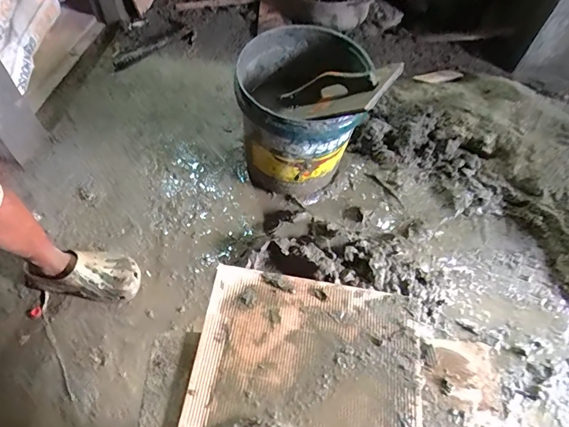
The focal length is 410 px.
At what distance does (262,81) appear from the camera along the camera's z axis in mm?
1063

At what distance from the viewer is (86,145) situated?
47.67 inches

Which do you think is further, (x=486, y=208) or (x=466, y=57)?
(x=466, y=57)

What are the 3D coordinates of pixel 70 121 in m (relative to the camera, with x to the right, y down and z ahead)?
(-0.690, -0.296, 1.252)

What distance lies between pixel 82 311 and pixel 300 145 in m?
0.64

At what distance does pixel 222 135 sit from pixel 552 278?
3.156ft

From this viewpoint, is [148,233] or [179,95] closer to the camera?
[148,233]

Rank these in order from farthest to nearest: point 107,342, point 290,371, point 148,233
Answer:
point 148,233 > point 107,342 > point 290,371

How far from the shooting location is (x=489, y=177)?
1170mm

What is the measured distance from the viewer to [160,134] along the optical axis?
1.23 m

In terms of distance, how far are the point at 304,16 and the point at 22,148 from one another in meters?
0.99

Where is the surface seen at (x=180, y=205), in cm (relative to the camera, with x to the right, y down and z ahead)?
(-28.7, -2.1, 109.2)

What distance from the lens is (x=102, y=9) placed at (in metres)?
1.48

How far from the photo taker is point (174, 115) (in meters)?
1.26

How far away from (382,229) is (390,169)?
19.1 cm

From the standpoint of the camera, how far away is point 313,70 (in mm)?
1036

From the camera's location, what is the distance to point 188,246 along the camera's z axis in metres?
1.03

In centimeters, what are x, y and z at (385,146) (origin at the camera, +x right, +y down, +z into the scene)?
(28.1, -19.0, 117.7)

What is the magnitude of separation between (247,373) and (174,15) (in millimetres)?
1506

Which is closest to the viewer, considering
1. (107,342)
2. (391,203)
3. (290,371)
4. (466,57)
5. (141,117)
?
(290,371)

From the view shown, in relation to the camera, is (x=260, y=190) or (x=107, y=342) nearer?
(x=107, y=342)

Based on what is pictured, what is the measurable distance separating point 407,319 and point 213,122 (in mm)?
907

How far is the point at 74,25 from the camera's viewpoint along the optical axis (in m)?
1.47
